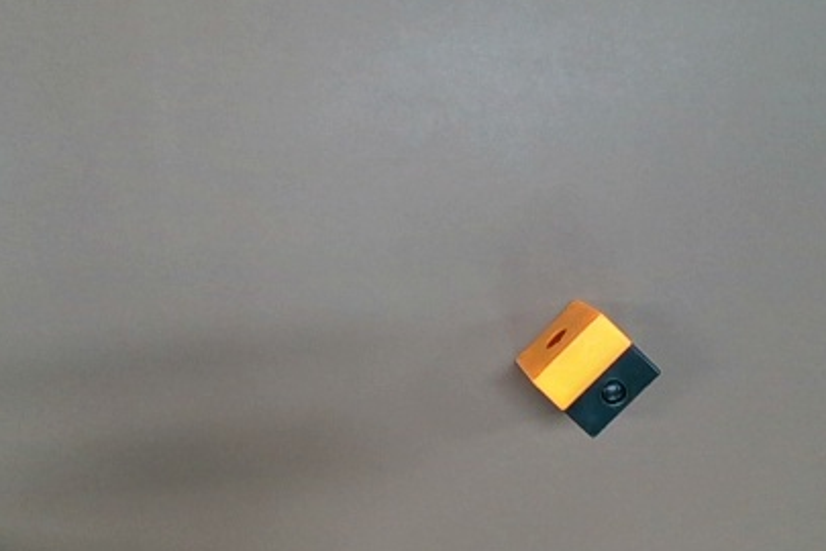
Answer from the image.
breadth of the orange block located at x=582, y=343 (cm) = 7.1
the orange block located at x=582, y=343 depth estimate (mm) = 574
